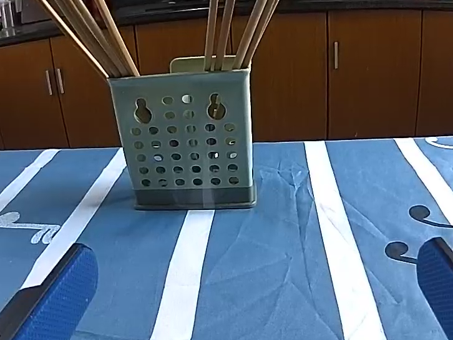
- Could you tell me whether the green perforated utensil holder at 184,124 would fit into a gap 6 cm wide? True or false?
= false
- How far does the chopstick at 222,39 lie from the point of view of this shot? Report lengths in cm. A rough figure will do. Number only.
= 32
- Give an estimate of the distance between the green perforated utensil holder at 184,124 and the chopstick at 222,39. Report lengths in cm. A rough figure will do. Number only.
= 9
